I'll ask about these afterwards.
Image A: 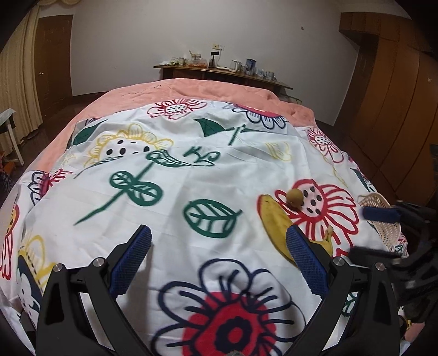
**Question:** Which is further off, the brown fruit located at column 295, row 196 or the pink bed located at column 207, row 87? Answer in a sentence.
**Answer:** Comparing the pink bed located at column 207, row 87 and the brown fruit located at column 295, row 196, the more distant object is the pink bed.

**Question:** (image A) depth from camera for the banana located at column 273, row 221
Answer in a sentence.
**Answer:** The distance from the camera to the banana located at column 273, row 221 is 17.0 centimetres.

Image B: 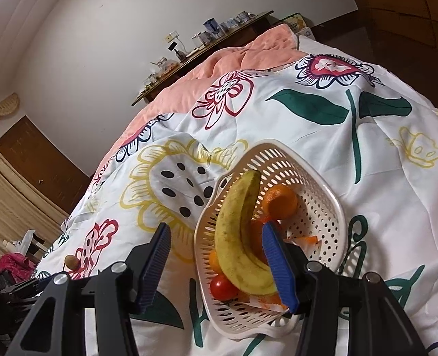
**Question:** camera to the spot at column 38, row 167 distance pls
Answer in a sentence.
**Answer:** Seen from the camera, the spot at column 38, row 167 lies at a depth of 269.3 centimetres.

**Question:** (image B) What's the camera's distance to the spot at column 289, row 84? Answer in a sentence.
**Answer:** The distance from the camera to the spot at column 289, row 84 is 33.6 centimetres.

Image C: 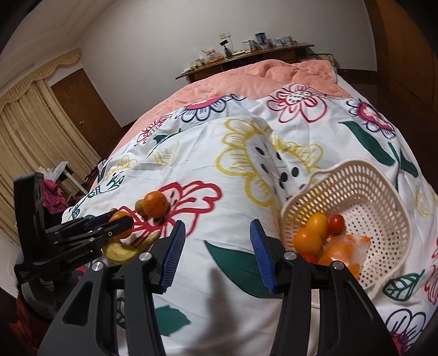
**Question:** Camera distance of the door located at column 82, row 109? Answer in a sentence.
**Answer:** From the viewpoint of this photo, the door located at column 82, row 109 is 247.0 centimetres away.

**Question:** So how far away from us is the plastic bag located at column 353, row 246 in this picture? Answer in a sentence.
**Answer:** From the viewpoint of this photo, the plastic bag located at column 353, row 246 is 15.5 centimetres away.

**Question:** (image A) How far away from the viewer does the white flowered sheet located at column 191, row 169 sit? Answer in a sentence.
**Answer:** The white flowered sheet located at column 191, row 169 appears at a camera distance of 20.3 centimetres.

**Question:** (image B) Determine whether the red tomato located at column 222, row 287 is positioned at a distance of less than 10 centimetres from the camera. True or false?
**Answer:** False

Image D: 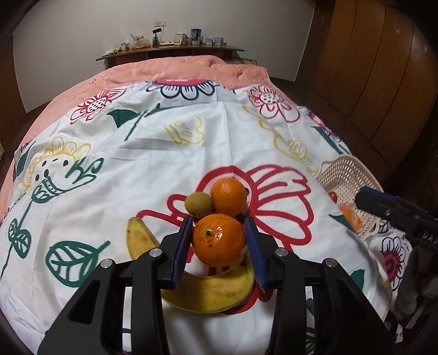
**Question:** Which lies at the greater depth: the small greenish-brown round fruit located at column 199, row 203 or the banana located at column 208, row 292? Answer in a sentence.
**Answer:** Out of the small greenish-brown round fruit located at column 199, row 203 and the banana located at column 208, row 292, the one further from the camera is the small greenish-brown round fruit.

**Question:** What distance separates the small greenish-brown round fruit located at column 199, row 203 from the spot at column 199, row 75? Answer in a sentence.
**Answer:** Measured in 3D, the distance from the small greenish-brown round fruit located at column 199, row 203 to the spot at column 199, row 75 is 64.0 centimetres.

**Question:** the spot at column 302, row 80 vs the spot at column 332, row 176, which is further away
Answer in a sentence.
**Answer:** As for the spot at column 302, row 80 and the spot at column 332, row 176, the farther away is the spot at column 302, row 80.

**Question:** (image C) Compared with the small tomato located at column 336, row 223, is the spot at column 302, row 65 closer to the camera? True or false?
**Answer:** False

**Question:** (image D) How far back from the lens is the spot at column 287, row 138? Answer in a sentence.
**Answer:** Measured from the camera, the spot at column 287, row 138 is 39.8 centimetres away.

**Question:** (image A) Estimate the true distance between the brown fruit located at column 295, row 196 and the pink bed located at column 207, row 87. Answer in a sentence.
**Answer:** From the brown fruit located at column 295, row 196 to the pink bed located at column 207, row 87 it is 91.3 centimetres.

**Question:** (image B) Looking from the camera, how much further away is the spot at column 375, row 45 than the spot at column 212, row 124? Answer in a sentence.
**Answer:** From the viewpoint, the spot at column 375, row 45 is farther than the spot at column 212, row 124 by approximately 94.6 centimetres.

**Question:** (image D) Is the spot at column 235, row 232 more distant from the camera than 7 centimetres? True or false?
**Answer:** True

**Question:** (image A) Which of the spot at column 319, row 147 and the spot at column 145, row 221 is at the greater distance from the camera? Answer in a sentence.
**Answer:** Comparing how far the spot at column 319, row 147 and the spot at column 145, row 221 are from the camera, the farther is the spot at column 319, row 147.

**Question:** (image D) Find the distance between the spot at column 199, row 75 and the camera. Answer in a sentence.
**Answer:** Measured from the camera, the spot at column 199, row 75 is 60.2 centimetres away.

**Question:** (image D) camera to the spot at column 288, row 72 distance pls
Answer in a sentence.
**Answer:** Seen from the camera, the spot at column 288, row 72 lies at a depth of 264.9 centimetres.

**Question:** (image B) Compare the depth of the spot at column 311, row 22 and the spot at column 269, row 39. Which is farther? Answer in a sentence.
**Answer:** When the spot at column 311, row 22 and the spot at column 269, row 39 are compared by camera distance, the farther is the spot at column 311, row 22.

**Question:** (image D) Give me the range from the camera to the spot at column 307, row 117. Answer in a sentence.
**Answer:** The range from the camera to the spot at column 307, row 117 is 43.9 centimetres.

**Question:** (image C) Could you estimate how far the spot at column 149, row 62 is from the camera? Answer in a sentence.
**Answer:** In camera coordinates, the spot at column 149, row 62 has a depth of 233.7 centimetres.

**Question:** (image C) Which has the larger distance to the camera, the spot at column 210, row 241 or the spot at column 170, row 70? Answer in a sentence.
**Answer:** Of the spot at column 210, row 241 and the spot at column 170, row 70, the camera is farther from the spot at column 170, row 70.

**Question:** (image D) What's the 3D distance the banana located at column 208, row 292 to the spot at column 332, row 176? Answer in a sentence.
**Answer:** A straight line from the banana located at column 208, row 292 to the spot at column 332, row 176 would be 36.2 centimetres long.

